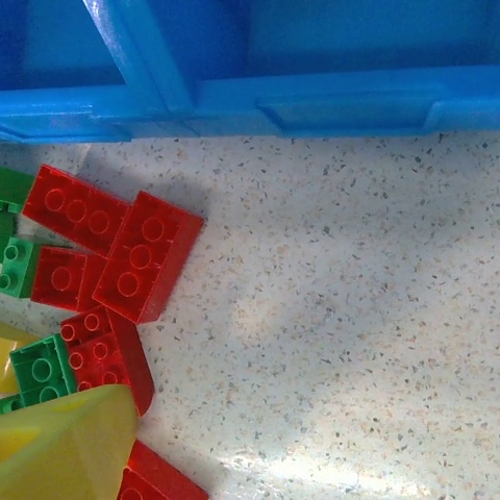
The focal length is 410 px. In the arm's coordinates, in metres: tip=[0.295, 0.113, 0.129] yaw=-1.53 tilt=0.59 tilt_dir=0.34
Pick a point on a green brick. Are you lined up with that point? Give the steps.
Green brick: at (3, 188)
Where the gripper would land: (361, 344)
Gap right in the picture ≈ -0.198 m
Gap up in the picture ≈ 0.087 m
Picture right, in the arm's axes = (cos(yaw), sin(yaw)) = (cos(-1.53), sin(-1.53)) = (0.041, -0.999)
Picture up, in the arm's axes = (-sin(yaw), cos(yaw)) = (0.999, 0.041)
Move = gap right × picture right + gap up × picture up = -0.198 × (0.041, -0.999) + 0.087 × (0.999, 0.041) = (0.079, 0.201) m
Goal = tip + move = (0.295, 0.113) + (0.079, 0.201) = (0.374, 0.314) m
Length of the move = √(0.079² + 0.201²) = 0.216 m
Lined up (within 0.02 m)? 0.216 ≥ 0.02, so no
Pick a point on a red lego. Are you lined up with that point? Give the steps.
Red lego: at (156, 236)
Where the gripper would land: (361, 344)
Gap right in the picture ≈ -0.104 m
Gap up in the picture ≈ 0.056 m
Picture right, in the arm's axes = (cos(yaw), sin(yaw)) = (cos(-1.53), sin(-1.53)) = (0.041, -0.999)
Picture up, in the arm's axes = (-sin(yaw), cos(yaw)) = (0.999, 0.041)
Move = gap right × picture right + gap up × picture up = -0.104 × (0.041, -0.999) + 0.056 × (0.999, 0.041) = (0.052, 0.106) m
Goal = tip + move = (0.295, 0.113) + (0.052, 0.106) = (0.347, 0.219) m
Length of the move = √(0.052² + 0.106²) = 0.118 m
Lined up (within 0.02 m)? 0.118 ≥ 0.02, so no
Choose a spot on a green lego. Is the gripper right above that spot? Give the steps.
Green lego: at (22, 252)
Where the gripper would land: (361, 344)
Gap right in the picture ≈ -0.178 m
Gap up in the picture ≈ 0.049 m
Picture right, in the arm's axes = (cos(yaw), sin(yaw)) = (cos(-1.53), sin(-1.53)) = (0.041, -0.999)
Picture up, in the arm's axes = (-sin(yaw), cos(yaw)) = (0.999, 0.041)
Move = gap right × picture right + gap up × picture up = -0.178 × (0.041, -0.999) + 0.049 × (0.999, 0.041) = (0.042, 0.180) m
Goal = tip + move = (0.295, 0.113) + (0.042, 0.180) = (0.337, 0.293) m
Length of the move = √(0.042² + 0.180²) = 0.185 m
Lined up (within 0.02 m)? 0.185 ≥ 0.02, so no
